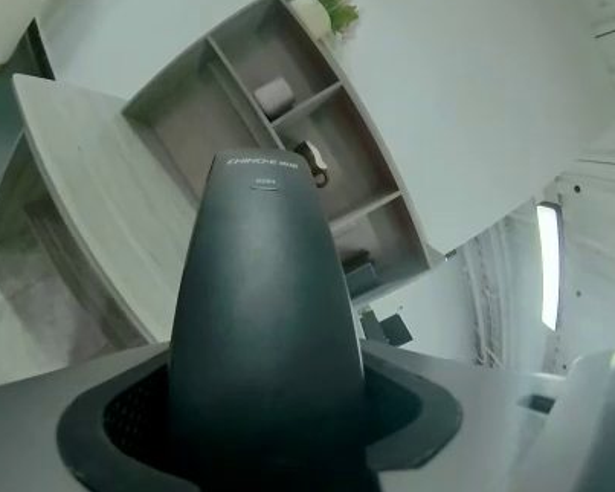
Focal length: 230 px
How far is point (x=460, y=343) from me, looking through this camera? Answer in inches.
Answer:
155.2 in
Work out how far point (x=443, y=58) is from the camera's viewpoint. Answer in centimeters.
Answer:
58.8 cm
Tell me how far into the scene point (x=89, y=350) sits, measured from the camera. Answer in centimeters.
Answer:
63.2 cm
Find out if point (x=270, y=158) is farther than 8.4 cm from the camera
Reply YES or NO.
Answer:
YES
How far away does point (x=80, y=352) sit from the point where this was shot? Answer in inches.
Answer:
23.4 in
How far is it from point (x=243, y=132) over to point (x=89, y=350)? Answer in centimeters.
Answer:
103.0 cm
